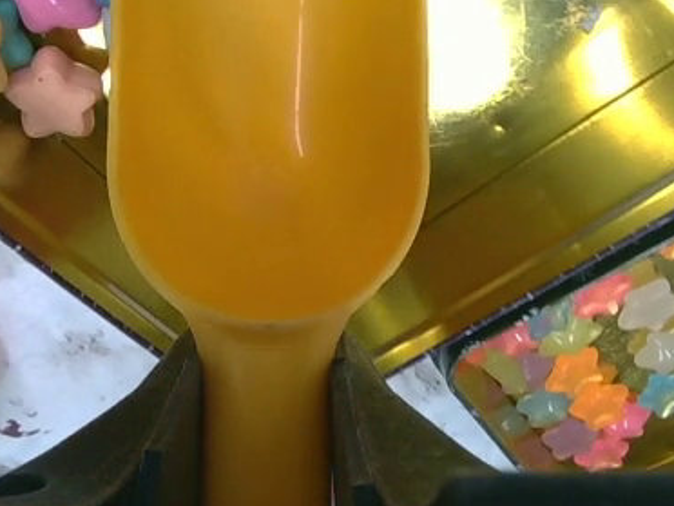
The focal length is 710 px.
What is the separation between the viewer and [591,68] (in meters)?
0.194

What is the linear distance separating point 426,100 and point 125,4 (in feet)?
0.180

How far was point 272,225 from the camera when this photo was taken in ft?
0.378

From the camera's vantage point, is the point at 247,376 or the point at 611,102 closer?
the point at 247,376

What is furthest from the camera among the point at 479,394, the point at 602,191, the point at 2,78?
the point at 479,394

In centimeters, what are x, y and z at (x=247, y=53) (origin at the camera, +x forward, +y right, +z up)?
(11.4, -1.5, 3.2)

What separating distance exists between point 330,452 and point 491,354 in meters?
0.138

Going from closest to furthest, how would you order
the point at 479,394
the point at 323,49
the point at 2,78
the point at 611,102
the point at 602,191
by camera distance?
1. the point at 323,49
2. the point at 2,78
3. the point at 602,191
4. the point at 611,102
5. the point at 479,394

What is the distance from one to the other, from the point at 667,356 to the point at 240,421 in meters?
0.198

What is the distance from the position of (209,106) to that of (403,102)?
0.034 meters

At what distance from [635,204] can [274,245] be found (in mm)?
96

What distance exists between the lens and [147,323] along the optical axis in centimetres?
17.2

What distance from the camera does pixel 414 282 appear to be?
0.641ft

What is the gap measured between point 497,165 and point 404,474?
0.478 ft

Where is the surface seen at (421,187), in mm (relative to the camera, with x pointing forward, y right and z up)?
(127, 15, 12)

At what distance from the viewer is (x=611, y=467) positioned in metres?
0.292

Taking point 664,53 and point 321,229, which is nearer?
point 321,229

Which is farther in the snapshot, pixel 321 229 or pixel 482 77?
pixel 482 77

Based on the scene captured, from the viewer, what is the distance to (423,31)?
0.127 m

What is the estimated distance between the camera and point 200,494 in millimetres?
110

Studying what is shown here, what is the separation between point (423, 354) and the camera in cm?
18.1

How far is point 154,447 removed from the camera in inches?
3.34

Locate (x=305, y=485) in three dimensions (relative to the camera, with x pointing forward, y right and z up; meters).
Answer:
(0.116, -0.005, -0.038)
